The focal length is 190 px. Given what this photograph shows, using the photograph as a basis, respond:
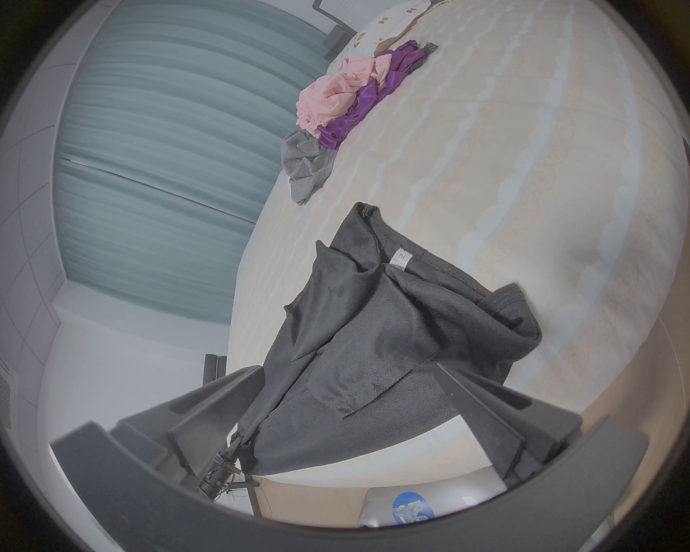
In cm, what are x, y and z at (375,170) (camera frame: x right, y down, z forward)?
(4.2, -14.4, 23.1)

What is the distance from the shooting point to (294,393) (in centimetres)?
22.4

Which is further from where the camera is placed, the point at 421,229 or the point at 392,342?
the point at 421,229

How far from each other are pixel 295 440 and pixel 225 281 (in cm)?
215.2

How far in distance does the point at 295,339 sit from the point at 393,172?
10.07 inches

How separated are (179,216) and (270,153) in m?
0.999

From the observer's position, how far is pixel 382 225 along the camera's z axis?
191 mm

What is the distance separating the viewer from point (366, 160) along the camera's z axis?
0.259m

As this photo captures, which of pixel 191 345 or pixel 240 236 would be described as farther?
pixel 191 345

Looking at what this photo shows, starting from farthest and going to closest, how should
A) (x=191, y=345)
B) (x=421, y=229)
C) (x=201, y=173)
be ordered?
(x=191, y=345)
(x=201, y=173)
(x=421, y=229)

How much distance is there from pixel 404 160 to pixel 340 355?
22.6 cm

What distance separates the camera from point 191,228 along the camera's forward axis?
139.1 centimetres

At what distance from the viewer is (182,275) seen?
164.2 cm

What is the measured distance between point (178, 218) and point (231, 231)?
1.712 feet

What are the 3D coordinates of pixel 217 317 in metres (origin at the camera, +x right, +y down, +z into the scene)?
(-1.745, 0.555, 2.218)

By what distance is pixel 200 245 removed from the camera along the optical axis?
1.532 metres

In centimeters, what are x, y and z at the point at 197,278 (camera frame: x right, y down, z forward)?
(-165.5, 2.3, 174.7)

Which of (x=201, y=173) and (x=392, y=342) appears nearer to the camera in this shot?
(x=392, y=342)

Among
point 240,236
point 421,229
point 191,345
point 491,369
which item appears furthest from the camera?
point 191,345

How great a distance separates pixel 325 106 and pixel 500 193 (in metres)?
0.385

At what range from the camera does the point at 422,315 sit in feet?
0.390

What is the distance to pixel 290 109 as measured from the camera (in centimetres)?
108.8

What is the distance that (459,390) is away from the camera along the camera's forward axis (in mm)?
65
